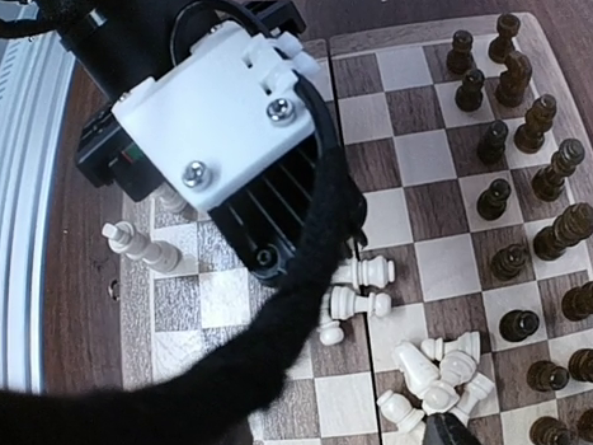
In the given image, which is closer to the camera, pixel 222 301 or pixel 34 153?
pixel 222 301

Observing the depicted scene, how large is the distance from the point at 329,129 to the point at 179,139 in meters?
0.039

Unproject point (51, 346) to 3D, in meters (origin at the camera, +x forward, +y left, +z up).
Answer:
(0.274, 0.181, -0.091)

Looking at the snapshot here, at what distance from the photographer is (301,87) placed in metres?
0.104

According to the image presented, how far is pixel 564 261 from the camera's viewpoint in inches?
7.44

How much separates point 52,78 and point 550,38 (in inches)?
17.18

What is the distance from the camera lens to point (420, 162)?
22.3cm

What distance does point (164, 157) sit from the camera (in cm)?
10.6

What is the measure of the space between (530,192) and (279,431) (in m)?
0.178

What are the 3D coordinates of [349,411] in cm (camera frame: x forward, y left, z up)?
(19.4, -2.5, -9.1)

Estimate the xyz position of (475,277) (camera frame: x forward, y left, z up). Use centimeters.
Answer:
(19.9, -8.8, -2.8)

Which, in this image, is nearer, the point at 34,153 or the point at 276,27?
the point at 276,27

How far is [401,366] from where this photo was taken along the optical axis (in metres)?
0.184

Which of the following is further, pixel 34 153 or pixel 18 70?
pixel 18 70

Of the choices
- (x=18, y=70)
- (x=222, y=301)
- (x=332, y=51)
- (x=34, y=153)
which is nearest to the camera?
(x=222, y=301)

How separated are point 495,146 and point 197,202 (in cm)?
16.2

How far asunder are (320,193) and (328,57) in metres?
0.194

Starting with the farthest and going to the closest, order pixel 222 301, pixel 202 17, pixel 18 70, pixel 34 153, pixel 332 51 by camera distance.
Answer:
1. pixel 18 70
2. pixel 34 153
3. pixel 332 51
4. pixel 222 301
5. pixel 202 17

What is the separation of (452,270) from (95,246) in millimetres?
237

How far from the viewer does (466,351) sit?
17.5cm

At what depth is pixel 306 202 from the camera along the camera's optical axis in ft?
0.326

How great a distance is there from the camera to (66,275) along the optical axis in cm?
28.7

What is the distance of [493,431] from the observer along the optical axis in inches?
6.87
